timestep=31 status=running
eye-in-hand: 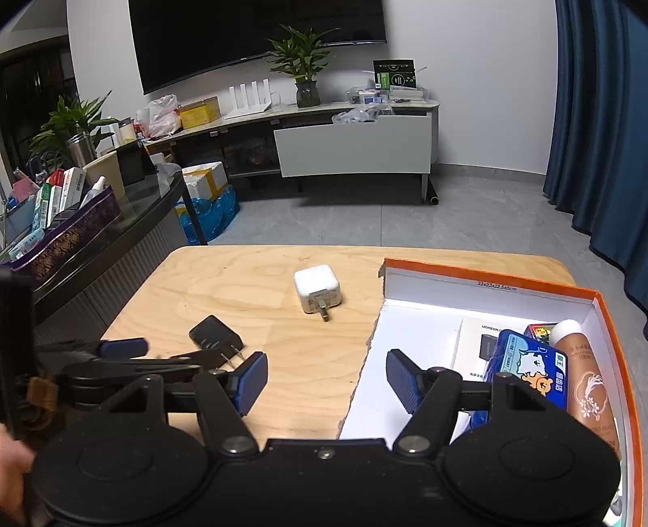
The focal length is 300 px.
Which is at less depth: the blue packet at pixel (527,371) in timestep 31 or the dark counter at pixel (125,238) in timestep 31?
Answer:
the blue packet
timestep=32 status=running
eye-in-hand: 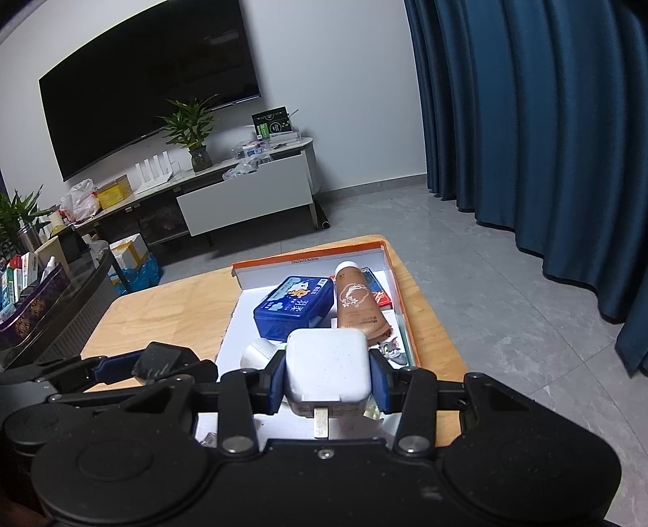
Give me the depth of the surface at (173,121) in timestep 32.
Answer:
1172 mm
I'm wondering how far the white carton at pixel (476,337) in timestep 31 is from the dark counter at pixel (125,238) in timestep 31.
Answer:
479 mm
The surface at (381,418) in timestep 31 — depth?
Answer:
204 mm
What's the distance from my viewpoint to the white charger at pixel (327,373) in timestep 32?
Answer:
122 mm
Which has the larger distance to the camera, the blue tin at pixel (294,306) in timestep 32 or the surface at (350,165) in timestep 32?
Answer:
the surface at (350,165) in timestep 32
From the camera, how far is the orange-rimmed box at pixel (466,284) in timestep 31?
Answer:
257 mm
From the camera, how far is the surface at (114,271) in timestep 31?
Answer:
438 mm
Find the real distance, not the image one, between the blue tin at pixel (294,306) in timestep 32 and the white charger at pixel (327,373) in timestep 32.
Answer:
185 mm
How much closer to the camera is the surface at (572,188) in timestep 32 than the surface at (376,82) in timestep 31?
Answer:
503 mm
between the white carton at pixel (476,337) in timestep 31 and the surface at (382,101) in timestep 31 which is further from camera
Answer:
the surface at (382,101) in timestep 31
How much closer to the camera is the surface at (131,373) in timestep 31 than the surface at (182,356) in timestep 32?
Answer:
53 mm
